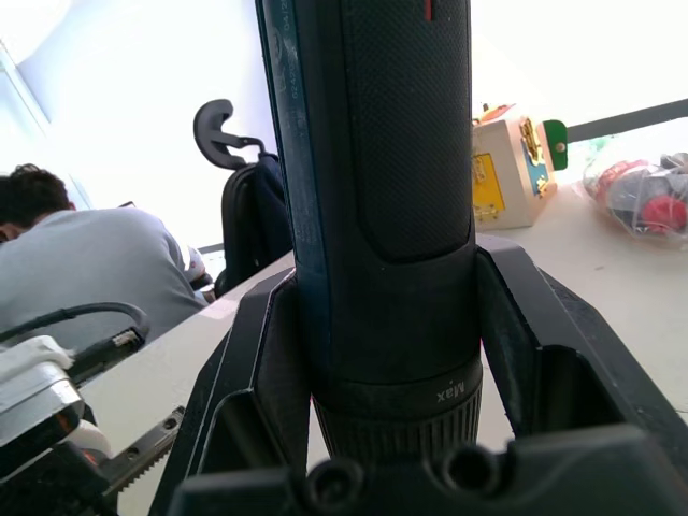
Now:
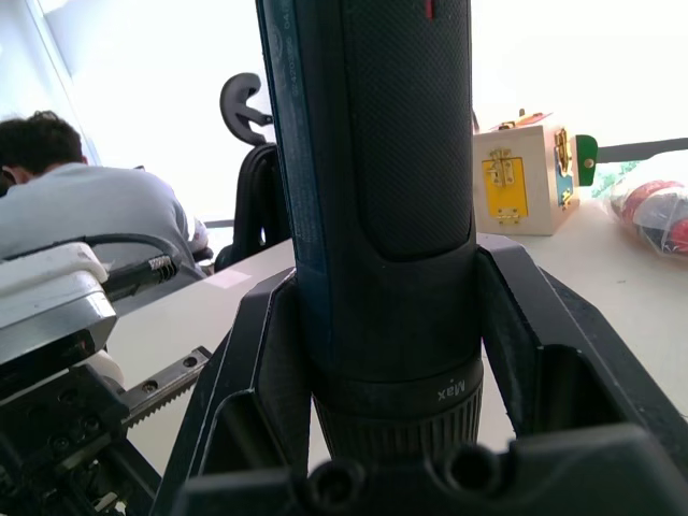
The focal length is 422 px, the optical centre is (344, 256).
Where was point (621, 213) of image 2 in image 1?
[595, 196]
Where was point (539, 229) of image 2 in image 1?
[518, 221]
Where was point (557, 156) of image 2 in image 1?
[525, 146]
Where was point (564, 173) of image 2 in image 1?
[536, 162]
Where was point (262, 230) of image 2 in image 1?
[253, 251]
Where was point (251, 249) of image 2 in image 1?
[244, 273]
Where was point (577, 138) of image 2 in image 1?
[545, 124]
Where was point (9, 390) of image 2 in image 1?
out of view
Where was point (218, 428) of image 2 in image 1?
on the gripper
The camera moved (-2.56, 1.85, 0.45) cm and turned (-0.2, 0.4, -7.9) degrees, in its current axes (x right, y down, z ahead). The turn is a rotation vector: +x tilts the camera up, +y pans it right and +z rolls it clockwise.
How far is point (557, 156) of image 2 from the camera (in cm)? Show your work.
Same point in image 1: (525, 146)
Lens distortion: small
Corrected for the turn = (525, 146) rotated by (0.2, -0.4, 7.9) degrees = (535, 170)
Disparity in x = 535 - 557 = -22 px
Pixels from centre = 535 - 344 = 191 px
Depth = (focal length · move right - pixels from centre · move ahead) / disparity = (422 · (-2.56) - 191 · 0.45) / (-22) = (-1080.32 - 85.95) / (-22) = -1166.27 / (-22) = 53.0 cm
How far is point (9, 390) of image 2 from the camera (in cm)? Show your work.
Same point in image 1: out of view, so can't triangulate
Depth ≈ 12.9 cm
